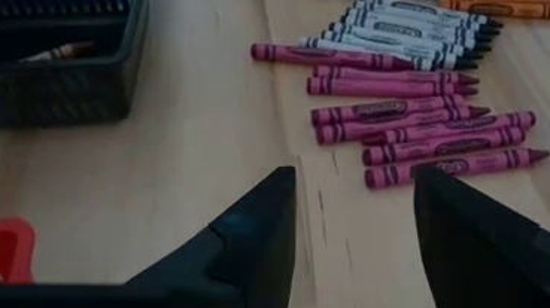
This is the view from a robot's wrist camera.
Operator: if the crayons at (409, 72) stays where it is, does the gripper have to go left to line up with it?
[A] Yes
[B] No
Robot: B
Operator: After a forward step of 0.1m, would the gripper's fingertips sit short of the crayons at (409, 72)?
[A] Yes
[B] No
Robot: A
